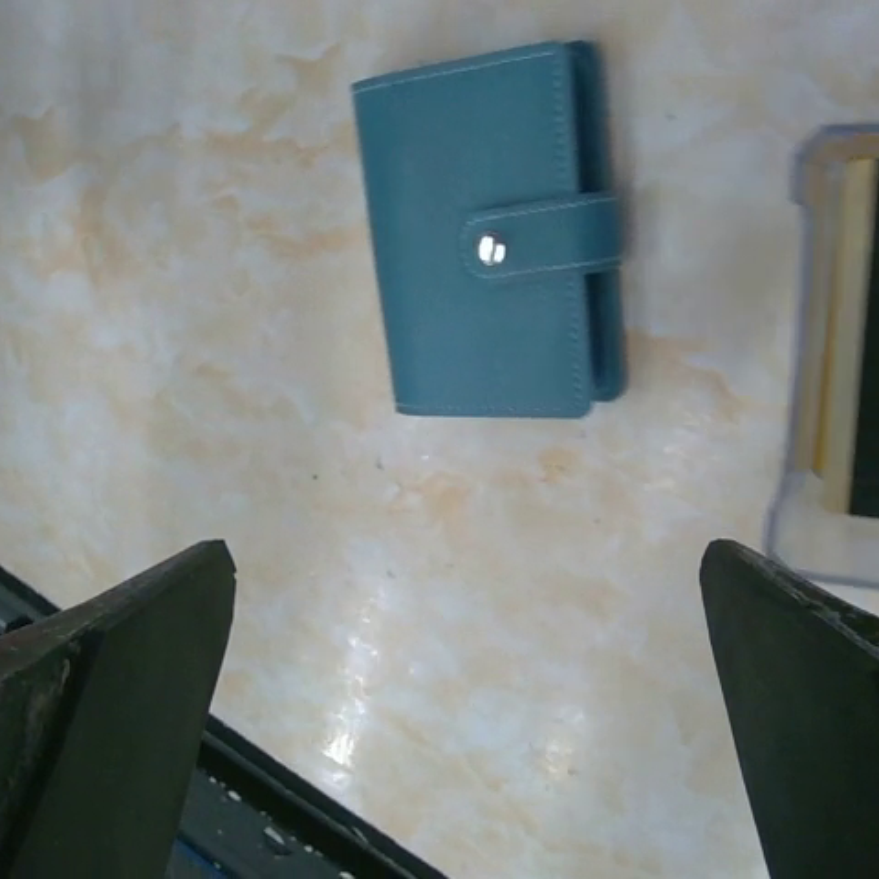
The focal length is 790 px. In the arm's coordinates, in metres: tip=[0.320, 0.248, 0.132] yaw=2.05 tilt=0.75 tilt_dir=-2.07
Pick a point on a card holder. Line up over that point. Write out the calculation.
Card holder: pixel (495, 218)
Going straight down, the gripper lands at: (641, 423)
Offset right in the image ≈ -0.039 m
Offset up in the image ≈ 0.062 m
Image right, in the arm's axes = (cos(yaw), sin(yaw)) = (cos(2.05), sin(2.05)) = (-0.461, 0.887)
Image up, in the arm's axes = (-sin(yaw), cos(yaw)) = (-0.887, -0.461)
Move = offset right · image right + offset up · image up = -0.039 · (-0.461, 0.887) + 0.062 · (-0.887, -0.461) = (-0.037, -0.063) m
Target = tip + move = (0.320, 0.248) + (-0.037, -0.063) = (0.283, 0.185) m
Distance to move = √((-0.037)² + (-0.063)²) = 0.073 m
Lined up to begin with (within 0.02 m)? 0.073 ≥ 0.02, so no
